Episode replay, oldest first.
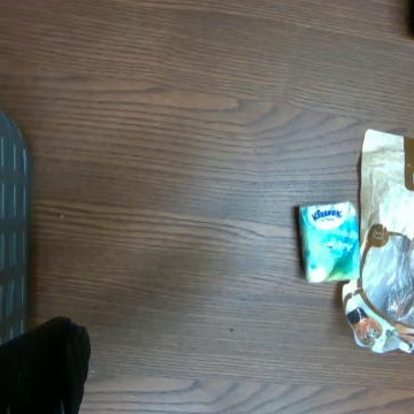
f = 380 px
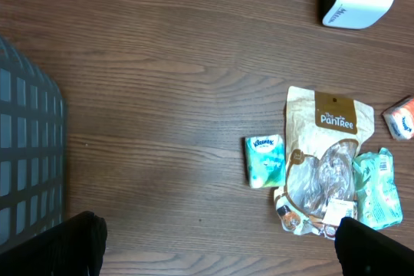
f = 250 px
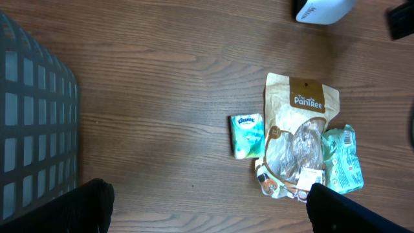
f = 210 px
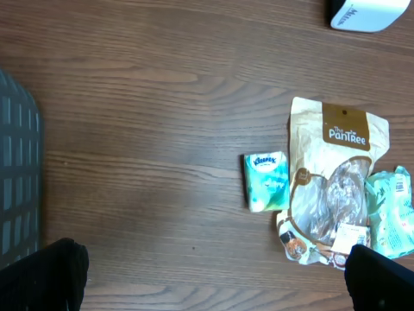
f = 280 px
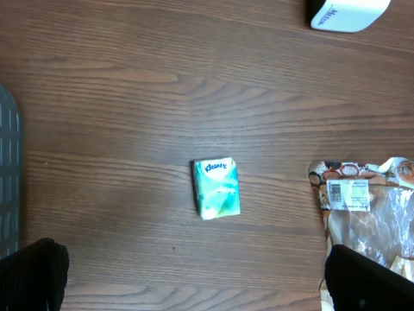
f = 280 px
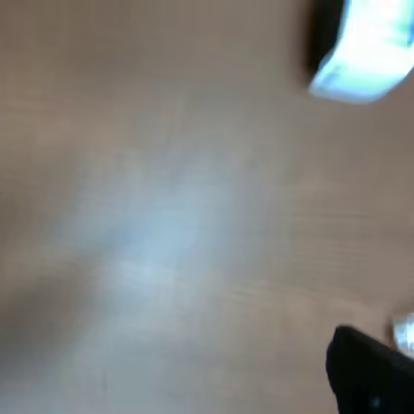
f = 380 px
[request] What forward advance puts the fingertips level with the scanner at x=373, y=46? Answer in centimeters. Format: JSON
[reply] {"estimate_cm": 32.0}
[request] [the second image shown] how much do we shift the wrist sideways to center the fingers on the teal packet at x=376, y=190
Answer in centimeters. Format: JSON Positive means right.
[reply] {"right_cm": 25.2}
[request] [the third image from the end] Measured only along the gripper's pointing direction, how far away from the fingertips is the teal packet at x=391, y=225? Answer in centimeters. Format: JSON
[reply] {"estimate_cm": 23.8}
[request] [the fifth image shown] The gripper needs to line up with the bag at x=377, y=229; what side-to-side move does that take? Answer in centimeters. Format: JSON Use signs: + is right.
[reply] {"right_cm": 26.3}
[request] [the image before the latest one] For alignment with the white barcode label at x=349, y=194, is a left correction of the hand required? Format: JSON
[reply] {"estimate": false}
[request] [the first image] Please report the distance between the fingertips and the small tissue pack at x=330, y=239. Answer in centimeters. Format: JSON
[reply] {"estimate_cm": 27.4}
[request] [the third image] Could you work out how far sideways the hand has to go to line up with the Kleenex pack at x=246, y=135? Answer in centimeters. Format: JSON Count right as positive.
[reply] {"right_cm": 6.6}
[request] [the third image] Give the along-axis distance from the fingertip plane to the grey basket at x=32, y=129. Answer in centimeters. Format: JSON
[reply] {"estimate_cm": 9.5}
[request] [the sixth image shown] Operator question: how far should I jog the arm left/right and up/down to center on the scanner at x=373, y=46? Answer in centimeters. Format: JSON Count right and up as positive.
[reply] {"right_cm": 21.4, "up_cm": 5.5}
